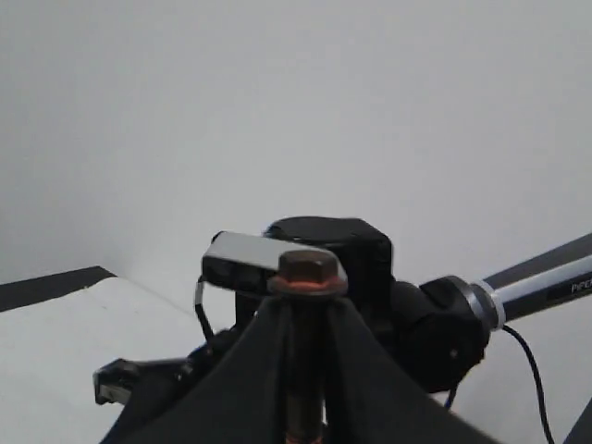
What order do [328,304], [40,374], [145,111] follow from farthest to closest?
[145,111], [40,374], [328,304]

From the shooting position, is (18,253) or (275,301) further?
(18,253)

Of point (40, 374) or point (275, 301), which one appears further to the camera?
point (40, 374)

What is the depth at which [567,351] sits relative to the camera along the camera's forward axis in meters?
0.639

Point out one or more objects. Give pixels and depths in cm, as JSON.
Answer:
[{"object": "rusty bolt", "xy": [303, 277], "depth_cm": 10.8}]

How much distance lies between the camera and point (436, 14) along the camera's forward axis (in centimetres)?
62.5

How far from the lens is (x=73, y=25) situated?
2.672 ft

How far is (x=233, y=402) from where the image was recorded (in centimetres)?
7.0

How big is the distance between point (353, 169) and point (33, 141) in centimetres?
60.8

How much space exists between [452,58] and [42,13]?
71.8 cm

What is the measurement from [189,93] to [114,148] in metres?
0.177

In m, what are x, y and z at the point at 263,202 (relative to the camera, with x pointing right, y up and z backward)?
(-0.056, 0.000, -0.751)

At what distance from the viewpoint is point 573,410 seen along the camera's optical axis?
64.3 centimetres

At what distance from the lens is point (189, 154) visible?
77.9cm

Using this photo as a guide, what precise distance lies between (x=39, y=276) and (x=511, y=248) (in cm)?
81.9

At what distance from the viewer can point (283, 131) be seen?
72.2cm

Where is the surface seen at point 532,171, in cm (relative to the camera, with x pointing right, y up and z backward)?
(31.4, 4.1, -61.4)

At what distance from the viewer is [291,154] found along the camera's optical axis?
0.722m
